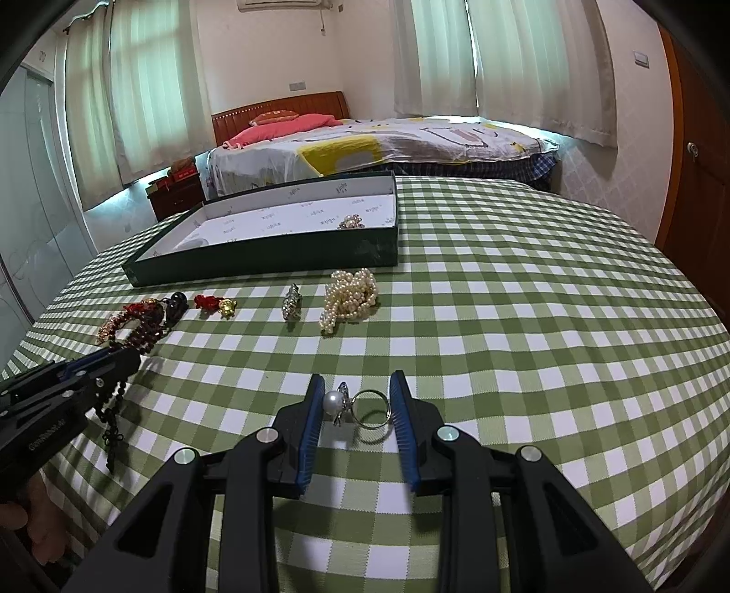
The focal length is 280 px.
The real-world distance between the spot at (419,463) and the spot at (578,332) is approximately 6 inches.
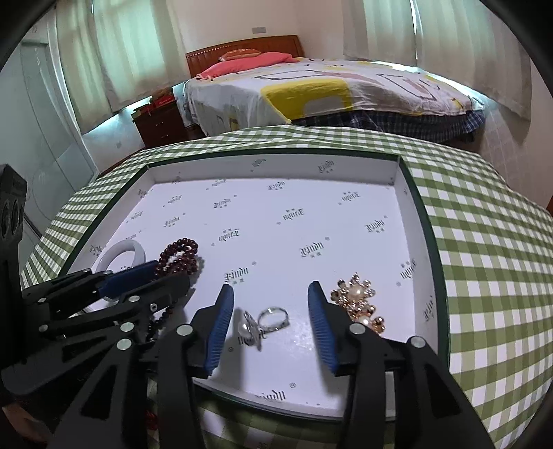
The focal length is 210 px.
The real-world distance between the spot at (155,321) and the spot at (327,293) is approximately 5 inches.
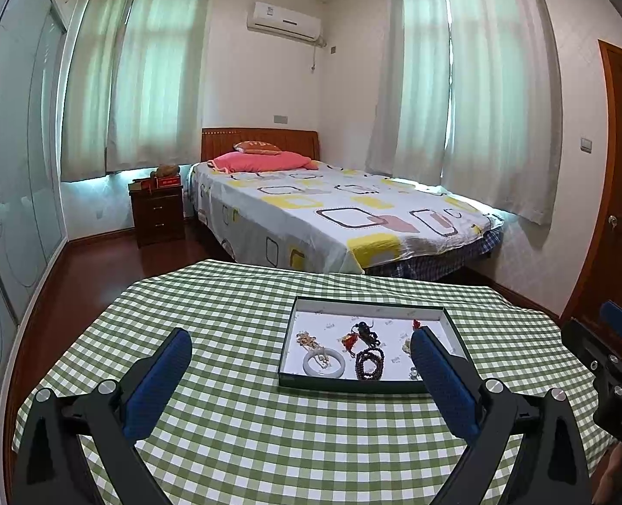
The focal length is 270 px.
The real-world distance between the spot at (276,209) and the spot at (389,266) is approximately 19 inches.
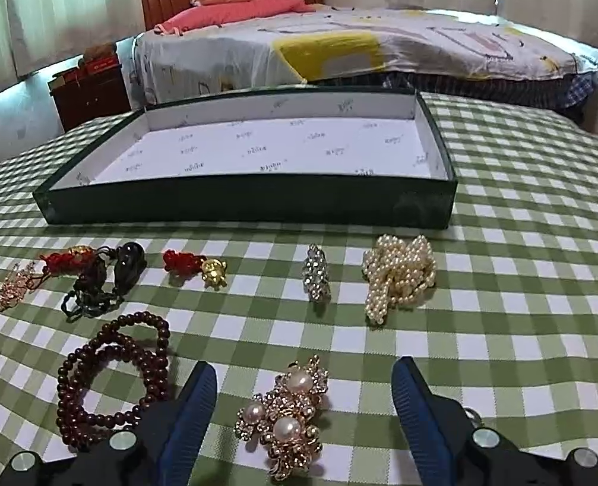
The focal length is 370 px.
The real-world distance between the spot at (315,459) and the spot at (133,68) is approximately 102 inches.
